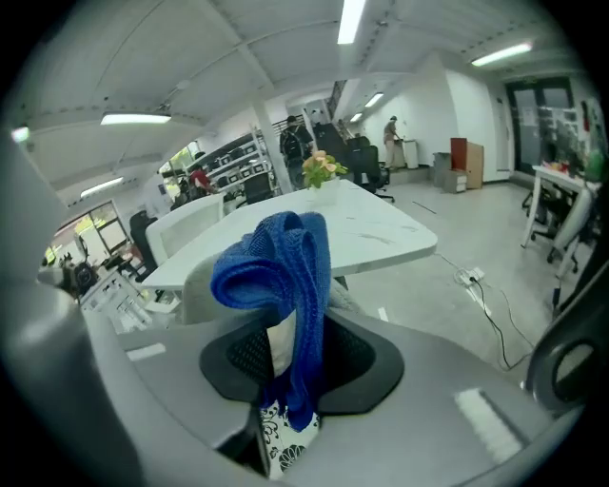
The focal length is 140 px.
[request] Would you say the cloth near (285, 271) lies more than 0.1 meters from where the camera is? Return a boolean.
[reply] False
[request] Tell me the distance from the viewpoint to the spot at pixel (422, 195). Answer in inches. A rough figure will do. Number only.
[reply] 82
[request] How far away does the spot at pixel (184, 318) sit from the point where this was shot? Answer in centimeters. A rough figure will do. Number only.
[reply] 19
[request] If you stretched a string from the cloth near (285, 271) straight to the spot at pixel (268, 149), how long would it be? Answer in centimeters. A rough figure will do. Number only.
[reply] 350
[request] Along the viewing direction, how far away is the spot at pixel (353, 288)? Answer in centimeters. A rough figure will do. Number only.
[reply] 105
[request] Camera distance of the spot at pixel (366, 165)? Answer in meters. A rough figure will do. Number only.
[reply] 1.76
